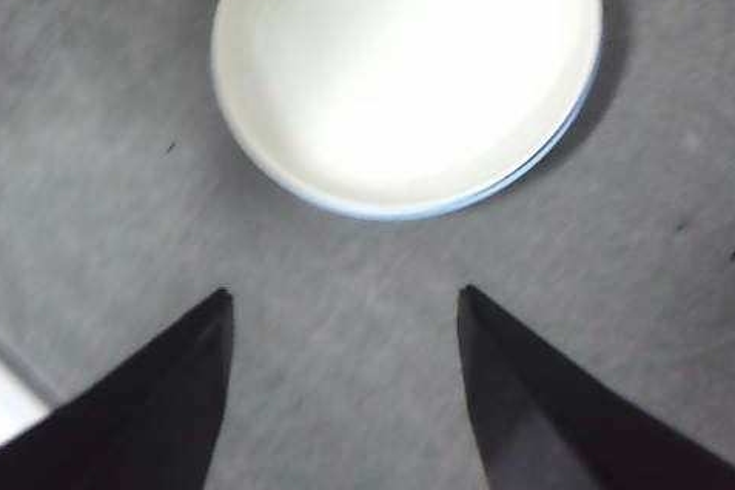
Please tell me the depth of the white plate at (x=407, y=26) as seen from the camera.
15.2 inches.
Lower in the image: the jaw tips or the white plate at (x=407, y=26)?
The jaw tips.
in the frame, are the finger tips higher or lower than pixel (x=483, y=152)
Lower.
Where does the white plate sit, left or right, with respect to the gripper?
Right.
